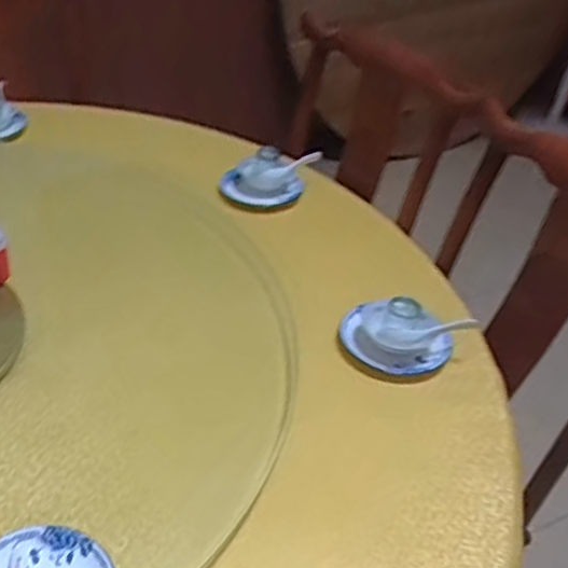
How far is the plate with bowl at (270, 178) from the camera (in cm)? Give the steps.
Edge pixels: (219, 192), (321, 153)
Real size: about 21.4 cm
Size in the image = sqrt((321 - 219)^2 + (192 - 153)^2) = 109 px
Focal length: about 700 px
Distance = focal length * real size / size in the image = 700 * 21.4 / 109 = 137.4 cm
